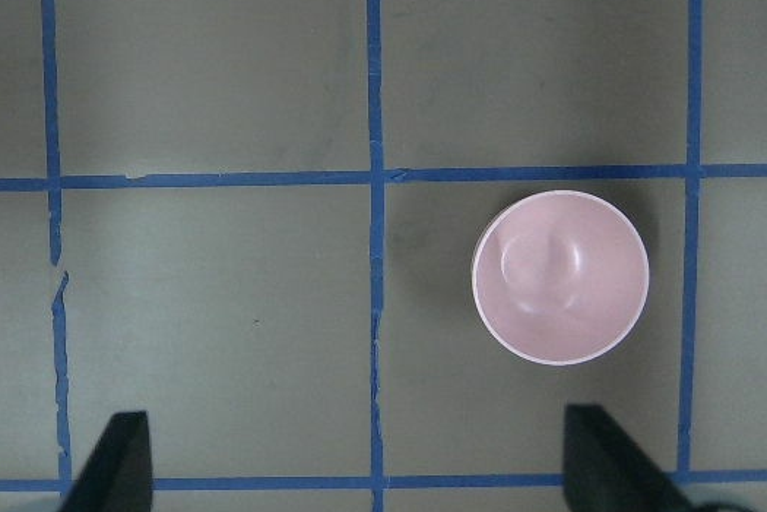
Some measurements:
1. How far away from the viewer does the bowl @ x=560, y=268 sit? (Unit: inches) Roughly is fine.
Roughly 20 inches.
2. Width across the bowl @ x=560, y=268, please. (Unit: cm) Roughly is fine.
Maybe 12 centimeters.
